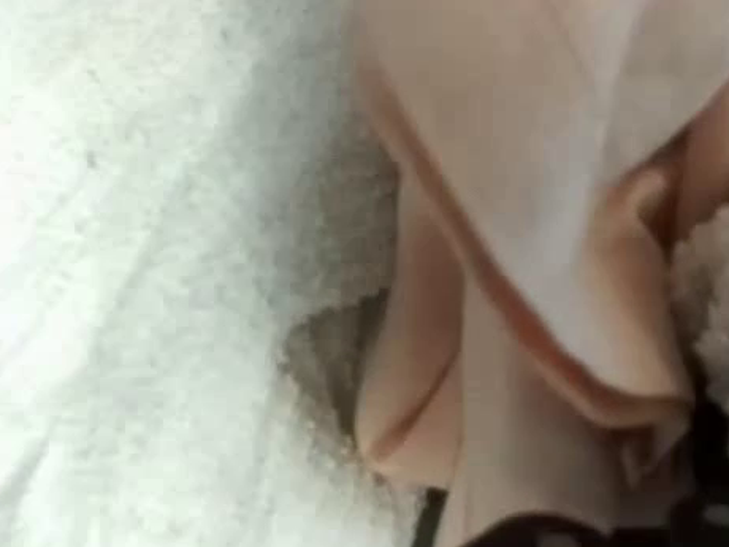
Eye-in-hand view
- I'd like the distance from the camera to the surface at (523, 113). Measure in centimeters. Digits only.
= 13.1
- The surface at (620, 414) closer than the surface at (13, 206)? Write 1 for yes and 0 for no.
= 1
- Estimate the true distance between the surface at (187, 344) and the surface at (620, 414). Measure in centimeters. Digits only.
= 7.3
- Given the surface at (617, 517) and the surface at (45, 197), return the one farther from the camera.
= surface at (45, 197)
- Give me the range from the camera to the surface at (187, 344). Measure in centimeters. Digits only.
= 18.4
